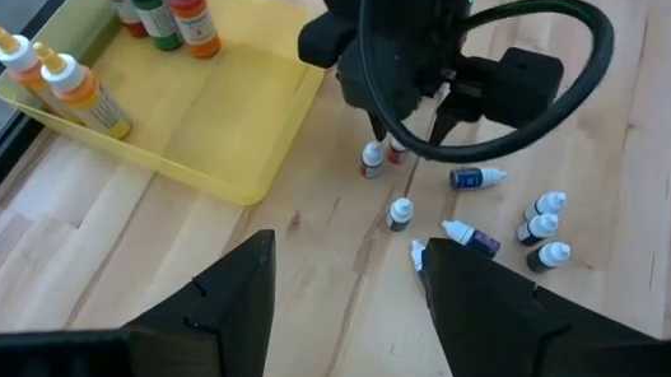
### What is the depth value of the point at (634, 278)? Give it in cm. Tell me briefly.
Around 35.2cm.

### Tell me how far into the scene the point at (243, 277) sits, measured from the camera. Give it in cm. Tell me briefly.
Around 7.6cm.

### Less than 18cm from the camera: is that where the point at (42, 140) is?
no

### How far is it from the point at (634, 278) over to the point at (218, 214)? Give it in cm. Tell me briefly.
Best guess: 35.7cm.

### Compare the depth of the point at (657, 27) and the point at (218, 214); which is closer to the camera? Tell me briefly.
The point at (218, 214), I think.

